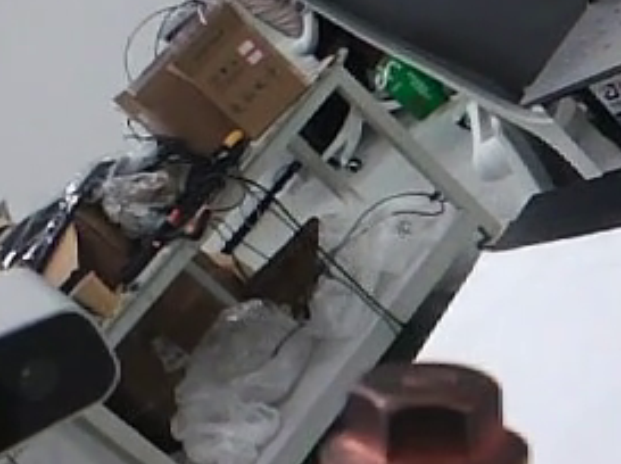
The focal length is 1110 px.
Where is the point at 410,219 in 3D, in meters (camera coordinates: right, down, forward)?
(0.207, -0.026, 2.311)

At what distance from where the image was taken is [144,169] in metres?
2.206

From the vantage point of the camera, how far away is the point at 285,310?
7.581ft

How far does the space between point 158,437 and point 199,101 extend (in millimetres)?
700

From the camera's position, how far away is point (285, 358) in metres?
2.231

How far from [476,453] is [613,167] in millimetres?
727

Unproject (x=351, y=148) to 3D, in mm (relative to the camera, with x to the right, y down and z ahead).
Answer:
(111, -223, 3019)

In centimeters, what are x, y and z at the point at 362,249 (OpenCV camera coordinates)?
(10.7, 3.5, 229.0)

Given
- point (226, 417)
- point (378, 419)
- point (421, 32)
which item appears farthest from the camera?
point (226, 417)

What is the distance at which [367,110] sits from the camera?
7.366 feet

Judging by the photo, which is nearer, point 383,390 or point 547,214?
point 383,390

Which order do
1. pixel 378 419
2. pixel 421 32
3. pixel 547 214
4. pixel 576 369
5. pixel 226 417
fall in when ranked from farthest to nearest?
pixel 226 417 > pixel 421 32 > pixel 547 214 > pixel 576 369 > pixel 378 419

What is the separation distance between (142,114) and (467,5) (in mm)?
1185

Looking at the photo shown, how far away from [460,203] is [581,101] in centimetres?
150.8

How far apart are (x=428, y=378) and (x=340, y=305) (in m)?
2.134

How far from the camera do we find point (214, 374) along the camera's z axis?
2291mm

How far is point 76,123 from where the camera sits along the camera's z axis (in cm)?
344.0

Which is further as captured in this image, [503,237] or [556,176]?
[556,176]

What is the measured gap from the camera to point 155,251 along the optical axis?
2145 millimetres

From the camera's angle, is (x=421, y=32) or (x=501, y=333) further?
(x=421, y=32)

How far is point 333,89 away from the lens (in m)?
2.261

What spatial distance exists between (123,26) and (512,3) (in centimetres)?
249.9

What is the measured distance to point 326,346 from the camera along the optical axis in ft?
7.328
